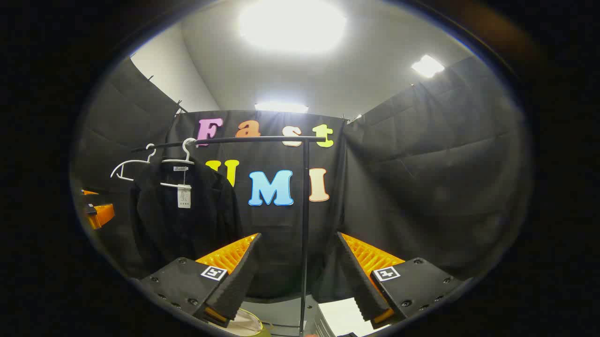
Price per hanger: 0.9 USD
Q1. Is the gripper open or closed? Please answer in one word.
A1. Open

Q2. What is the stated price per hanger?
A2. The stated price per hanger is 0.9 USD.

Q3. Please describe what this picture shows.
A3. The picture shows a fisheye view of a black garment and white hangers on a dark rail, with colourful letters on a black curtain behind them and two orange and black gripper fingers in the foreground.

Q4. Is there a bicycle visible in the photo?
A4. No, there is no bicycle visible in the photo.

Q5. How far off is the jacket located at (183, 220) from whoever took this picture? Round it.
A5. 15 in.

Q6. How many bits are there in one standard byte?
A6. There are eight bits in one standard byte.

